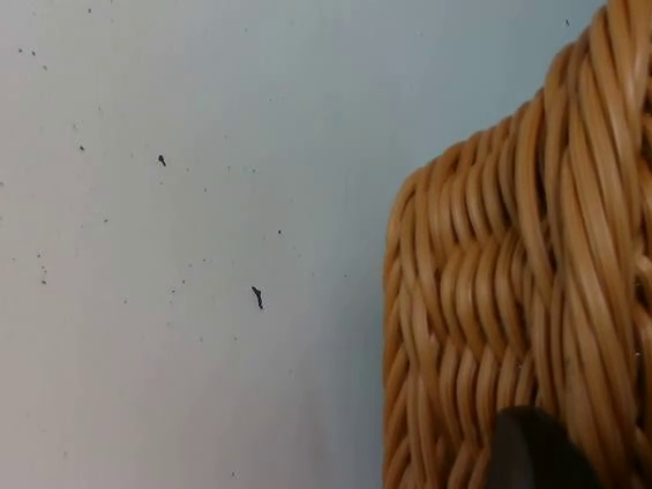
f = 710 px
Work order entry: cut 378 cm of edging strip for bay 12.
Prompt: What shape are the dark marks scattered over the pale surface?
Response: Most are tiny dots, and a few are short and elongated.

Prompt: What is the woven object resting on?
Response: a pale surface with dark specks

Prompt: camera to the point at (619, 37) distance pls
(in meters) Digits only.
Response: 0.123

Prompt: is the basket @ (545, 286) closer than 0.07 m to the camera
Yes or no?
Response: No

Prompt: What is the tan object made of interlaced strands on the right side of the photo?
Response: It looks like a wicker basket.

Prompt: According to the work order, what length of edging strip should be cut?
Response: The work order calls for 378 cm of edging strip.

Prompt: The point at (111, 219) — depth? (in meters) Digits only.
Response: 0.230

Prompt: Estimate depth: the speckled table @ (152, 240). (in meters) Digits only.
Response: 0.240

